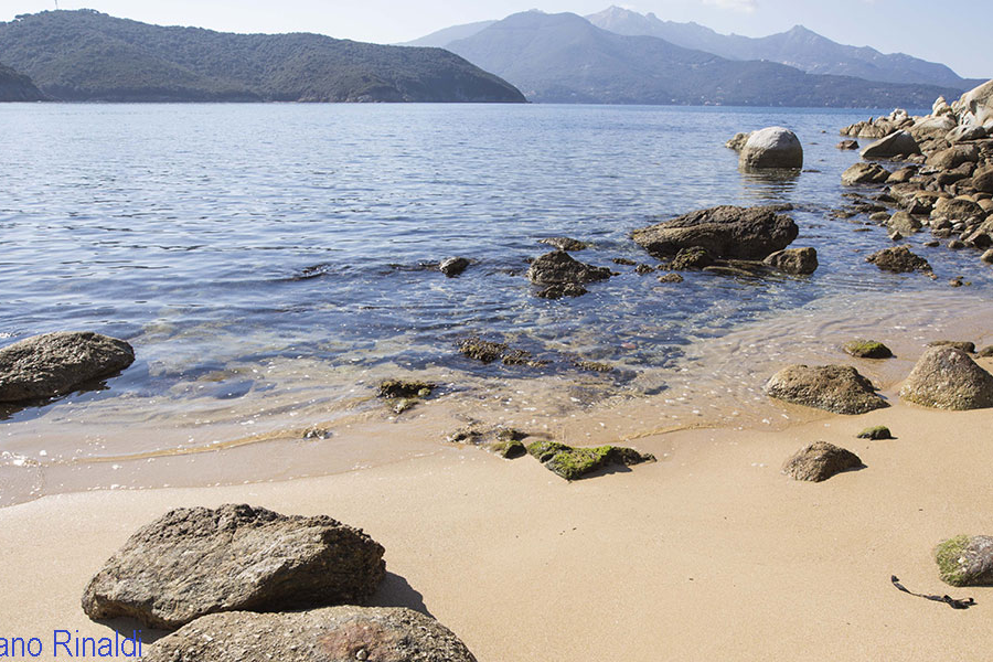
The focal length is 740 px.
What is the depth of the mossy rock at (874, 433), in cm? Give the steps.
Endpoints: (856, 435), (892, 432)
Actual span ≈ 31.2 cm
Apparent span = √((892 - 856)² + (435 - 432)²) = 36 px
Depth = focal length · actual span / apparent span = 740 · 31.2 / 36 = 641.3 cm
